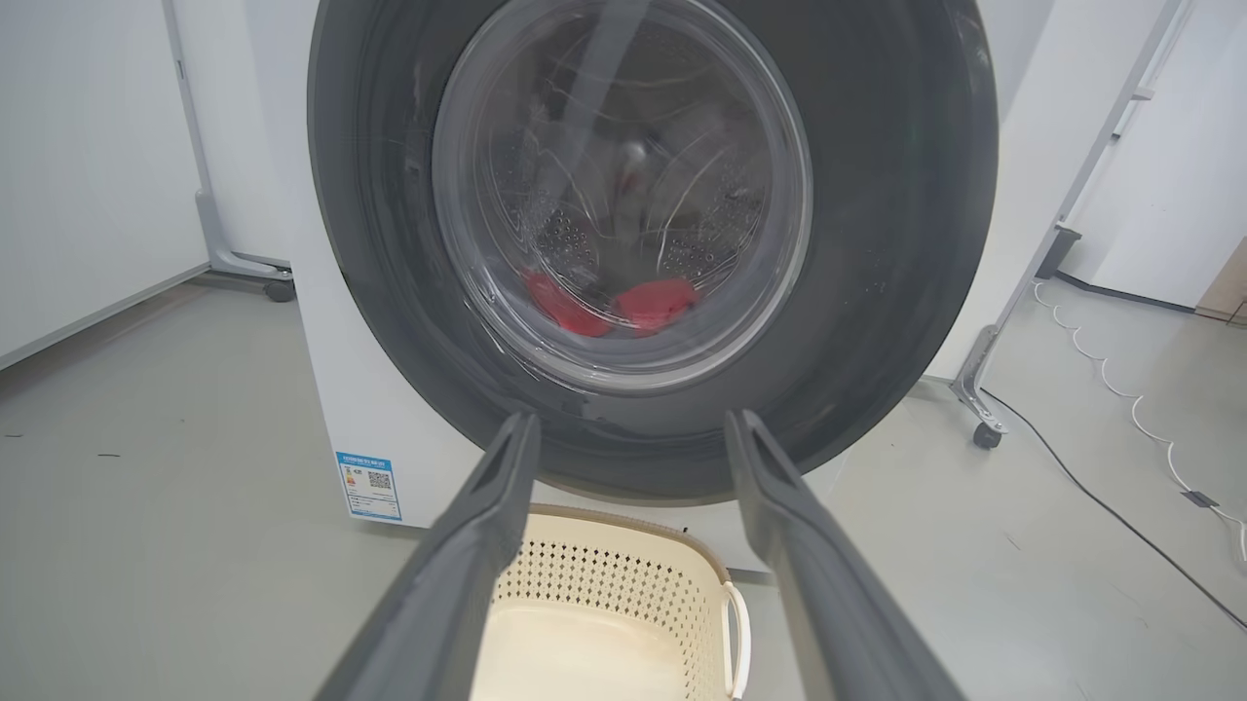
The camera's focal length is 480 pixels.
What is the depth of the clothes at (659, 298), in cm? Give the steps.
Real size ≈ 6.7 cm
Edges: (628, 319), (686, 281)
Size in the image = sqrt((686 - 628)^2 + (319 - 281)^2) = 69 px
Depth = focal length * real size / size in the image = 480 * 6.7 / 69 = 46.6 cm
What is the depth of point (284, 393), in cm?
76.0
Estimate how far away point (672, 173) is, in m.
0.408
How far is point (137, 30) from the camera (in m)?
0.692
